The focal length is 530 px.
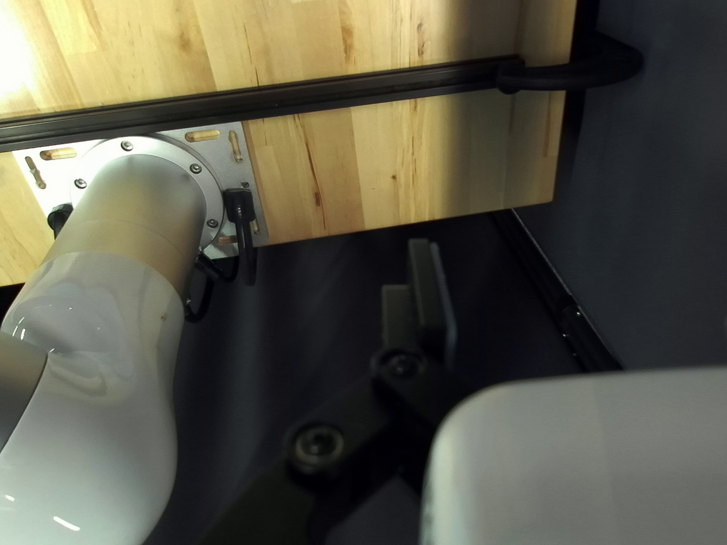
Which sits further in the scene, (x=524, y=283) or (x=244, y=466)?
(x=524, y=283)

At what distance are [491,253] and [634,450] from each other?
744 millimetres

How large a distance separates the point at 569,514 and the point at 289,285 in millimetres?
704

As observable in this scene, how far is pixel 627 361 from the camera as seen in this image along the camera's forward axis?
0.56 metres

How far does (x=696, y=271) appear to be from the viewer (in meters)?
0.44

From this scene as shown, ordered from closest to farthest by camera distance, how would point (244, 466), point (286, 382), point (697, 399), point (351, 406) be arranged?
point (697, 399), point (351, 406), point (244, 466), point (286, 382)

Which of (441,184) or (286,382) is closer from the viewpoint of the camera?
(441,184)

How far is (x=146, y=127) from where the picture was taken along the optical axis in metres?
0.44

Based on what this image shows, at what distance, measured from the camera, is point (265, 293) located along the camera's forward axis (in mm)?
745

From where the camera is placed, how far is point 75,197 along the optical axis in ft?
1.53

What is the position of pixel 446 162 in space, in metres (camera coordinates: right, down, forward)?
(0.077, -0.101, 0.492)

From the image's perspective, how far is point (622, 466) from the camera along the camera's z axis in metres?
0.07

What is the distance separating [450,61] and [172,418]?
0.34m

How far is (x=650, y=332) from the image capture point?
1.696 ft

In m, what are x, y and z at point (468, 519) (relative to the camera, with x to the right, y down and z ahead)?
(0.012, 0.029, 0.063)

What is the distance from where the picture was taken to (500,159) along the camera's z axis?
49.6cm

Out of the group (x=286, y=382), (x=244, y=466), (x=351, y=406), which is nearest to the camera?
(x=351, y=406)

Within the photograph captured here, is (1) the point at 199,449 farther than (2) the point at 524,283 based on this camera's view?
No

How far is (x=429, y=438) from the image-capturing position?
0.09 meters

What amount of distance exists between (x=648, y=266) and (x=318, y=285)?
414 mm

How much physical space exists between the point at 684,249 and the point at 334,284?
43.3 centimetres

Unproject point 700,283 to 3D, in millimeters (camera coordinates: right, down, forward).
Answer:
(280, 9, 441)

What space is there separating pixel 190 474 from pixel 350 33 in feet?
1.53
